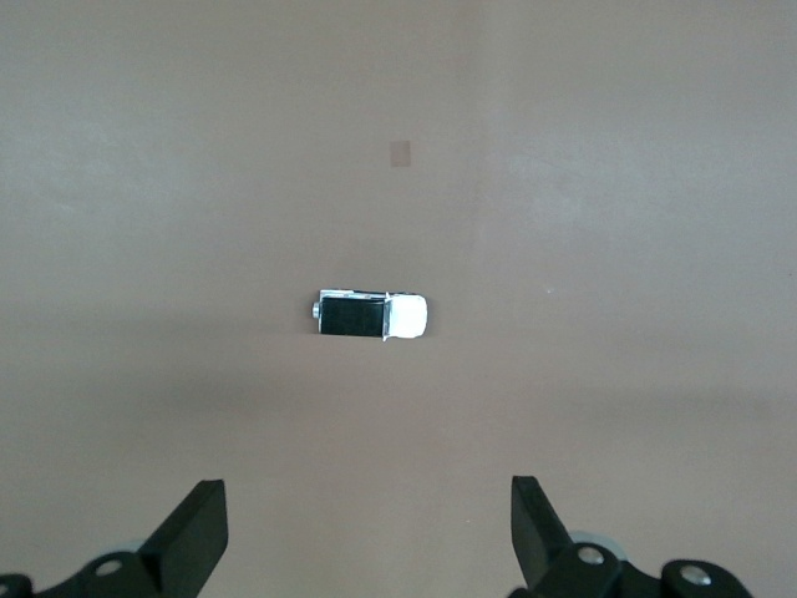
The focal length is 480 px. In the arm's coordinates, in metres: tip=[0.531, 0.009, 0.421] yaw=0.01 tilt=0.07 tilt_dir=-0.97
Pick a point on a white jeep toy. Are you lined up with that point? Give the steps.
White jeep toy: pixel (370, 317)
Spot straight below the gripper: (380, 310)
Offset right in the picture ≈ -0.011 m
Offset up in the picture ≈ -0.007 m
Picture right, in the arm's axes = (cos(yaw), sin(yaw)) = (cos(0.01), sin(0.01)) = (1.000, 0.010)
Picture up, in the arm's axes = (-sin(yaw), cos(yaw)) = (-0.010, 1.000)
Move = offset right × picture right + offset up × picture up = -0.011 × (1.000, 0.010) + (-0.007) × (-0.010, 1.000) = (-0.011, -0.007) m
Target = tip + move = (0.531, 0.009) + (-0.011, -0.007) = (0.520, 0.002) m
Length of the move = √((-0.011)² + (-0.007)²) = 0.013 m
Lined up (within 0.02 m)? 0.013 < 0.02, so yes
